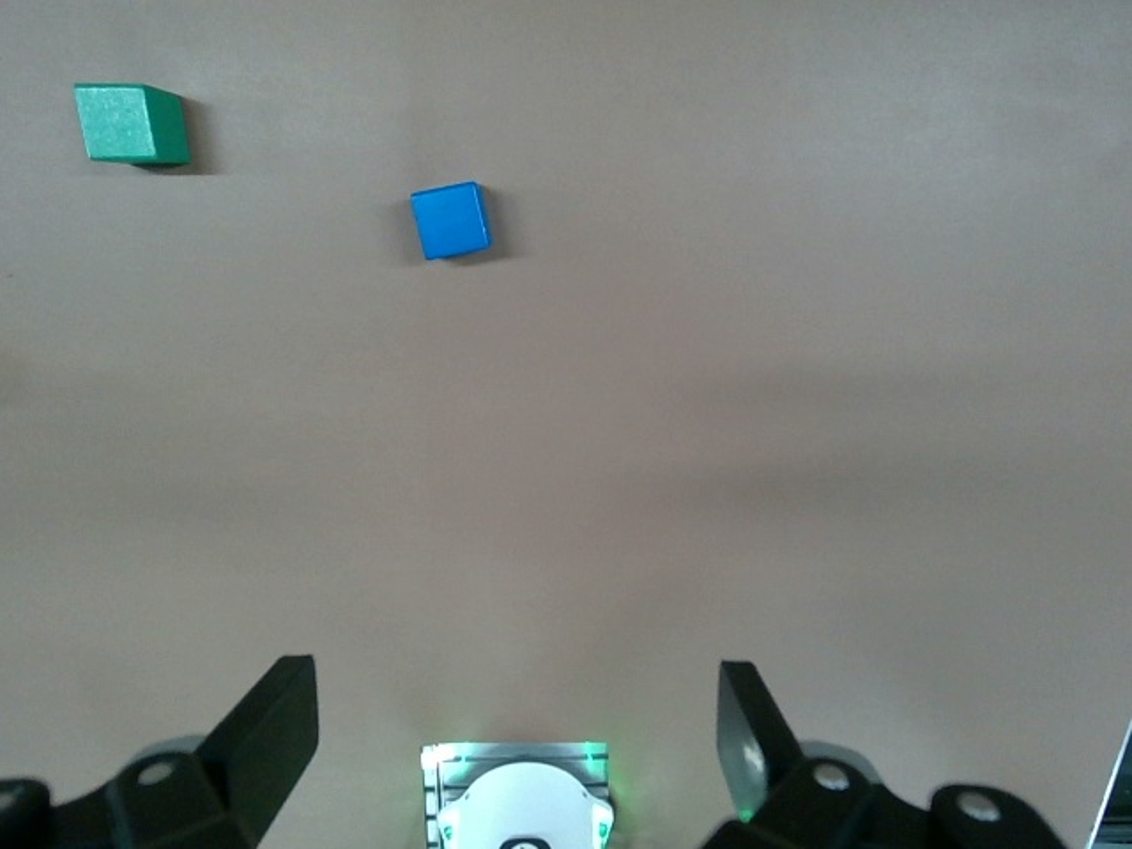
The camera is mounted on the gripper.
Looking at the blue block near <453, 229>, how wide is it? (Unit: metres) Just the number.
0.052

